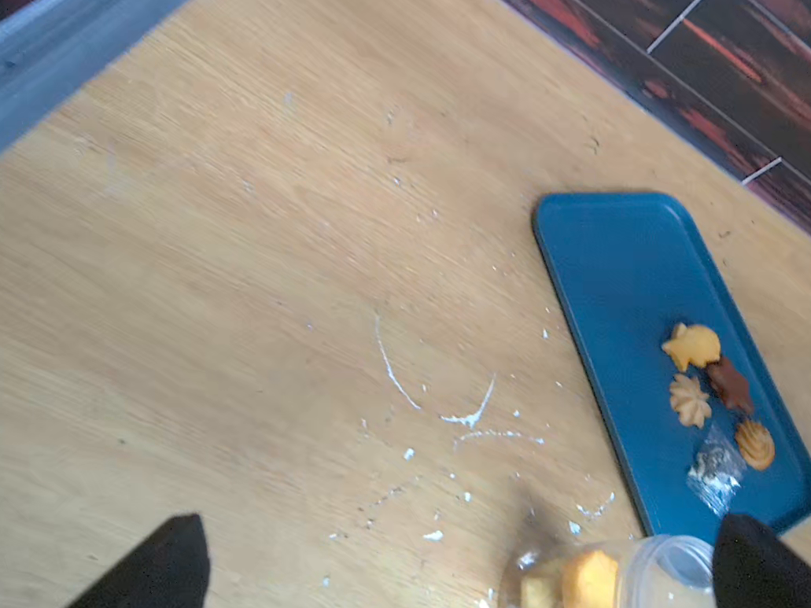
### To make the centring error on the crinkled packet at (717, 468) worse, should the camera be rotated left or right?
left

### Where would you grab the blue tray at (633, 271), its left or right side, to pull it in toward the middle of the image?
left

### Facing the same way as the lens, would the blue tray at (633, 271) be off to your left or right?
right

